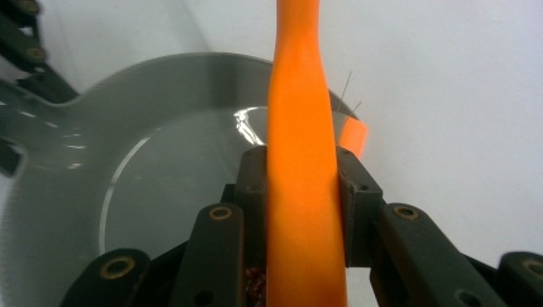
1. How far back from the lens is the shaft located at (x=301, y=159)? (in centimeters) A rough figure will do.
It's about 9 centimeters away.
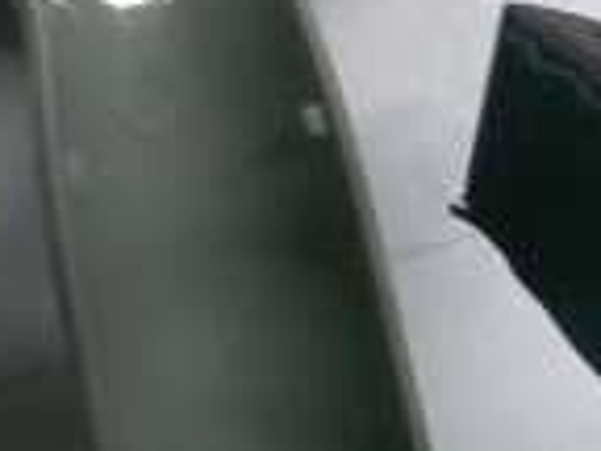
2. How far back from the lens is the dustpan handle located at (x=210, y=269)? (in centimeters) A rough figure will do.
It's about 9 centimeters away.
